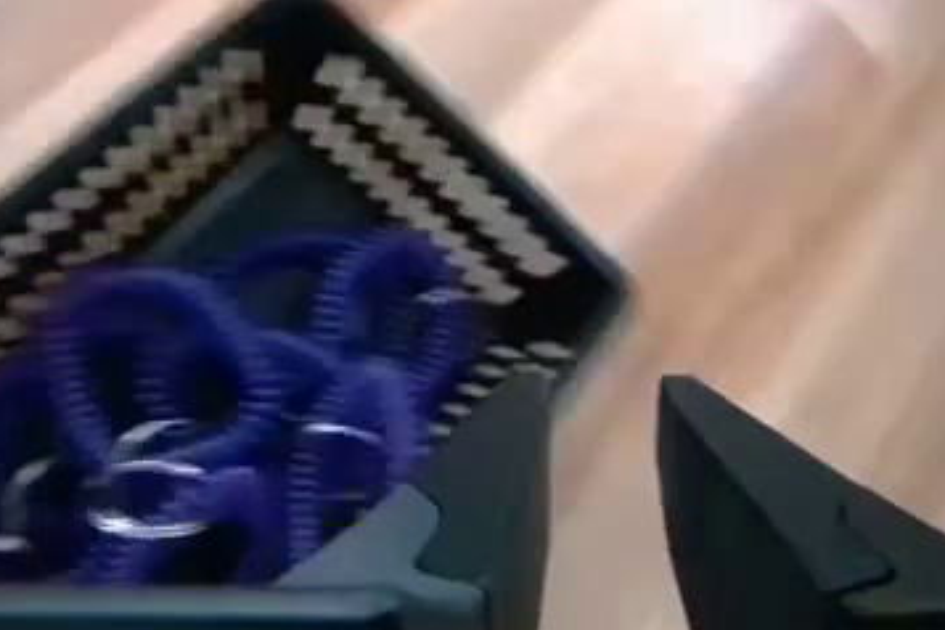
1. Which direction, up or down in its own view, must the hand go to point right at the black basket at (350,131)?
a. up
b. down
a. up
2. How far must the jaws travel forward to reach the level of the black basket at (350,131)?
a. 524 mm
b. 129 mm
c. 1058 mm
d. 260 mm
b. 129 mm
3. sideways offset the black basket at (350,131) vs gripper
a. right by 61 mm
b. left by 61 mm
b. left by 61 mm
